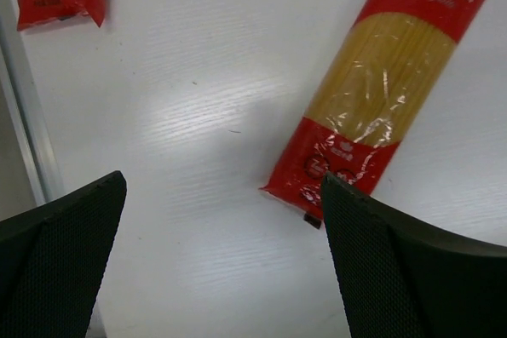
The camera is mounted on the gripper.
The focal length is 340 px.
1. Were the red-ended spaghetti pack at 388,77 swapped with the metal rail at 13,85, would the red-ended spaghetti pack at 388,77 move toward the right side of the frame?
no
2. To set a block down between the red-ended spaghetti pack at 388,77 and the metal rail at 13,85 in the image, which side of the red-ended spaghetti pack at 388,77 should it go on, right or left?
left
